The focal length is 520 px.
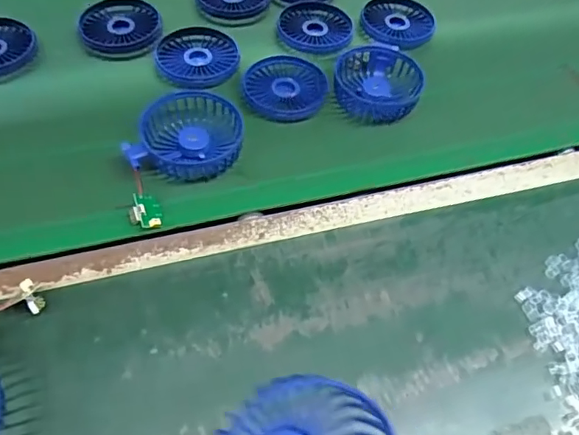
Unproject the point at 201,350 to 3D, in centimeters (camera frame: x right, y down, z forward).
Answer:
(-6.1, 9.2, 36.1)

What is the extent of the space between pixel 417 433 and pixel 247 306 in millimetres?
144

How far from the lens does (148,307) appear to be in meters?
0.374

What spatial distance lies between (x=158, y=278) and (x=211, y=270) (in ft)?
0.130

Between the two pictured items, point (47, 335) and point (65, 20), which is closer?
point (47, 335)

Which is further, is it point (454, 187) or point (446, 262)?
point (454, 187)

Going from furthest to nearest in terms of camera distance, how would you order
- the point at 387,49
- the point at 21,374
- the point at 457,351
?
the point at 387,49, the point at 457,351, the point at 21,374

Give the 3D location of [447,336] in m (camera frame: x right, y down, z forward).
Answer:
(0.116, 0.088, 0.382)

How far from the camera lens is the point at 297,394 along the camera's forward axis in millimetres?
252

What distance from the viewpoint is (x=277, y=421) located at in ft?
0.809

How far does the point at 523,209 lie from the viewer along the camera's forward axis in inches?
18.05

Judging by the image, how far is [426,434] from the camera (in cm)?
34.2

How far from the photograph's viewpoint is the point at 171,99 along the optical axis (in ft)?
1.526

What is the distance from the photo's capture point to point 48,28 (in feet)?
1.772

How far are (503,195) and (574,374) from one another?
163mm

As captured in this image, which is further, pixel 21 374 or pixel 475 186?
pixel 475 186

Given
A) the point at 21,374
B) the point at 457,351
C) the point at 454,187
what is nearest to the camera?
the point at 21,374

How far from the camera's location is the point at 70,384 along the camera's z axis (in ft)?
1.107

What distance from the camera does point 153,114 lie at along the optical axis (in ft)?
1.490

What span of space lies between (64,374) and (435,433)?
0.247 meters

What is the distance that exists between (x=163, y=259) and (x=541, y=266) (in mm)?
303

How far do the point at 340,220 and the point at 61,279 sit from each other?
223 millimetres

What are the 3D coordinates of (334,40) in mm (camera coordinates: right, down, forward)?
(50, -199, 584)
